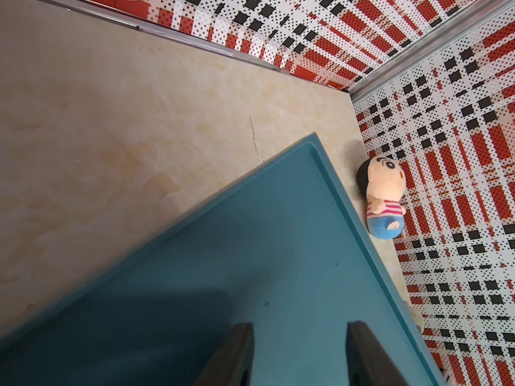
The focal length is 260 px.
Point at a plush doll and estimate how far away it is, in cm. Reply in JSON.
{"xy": [382, 181], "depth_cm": 54.6}
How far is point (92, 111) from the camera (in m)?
0.28
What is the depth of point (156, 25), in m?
0.37
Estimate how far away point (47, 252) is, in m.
0.23
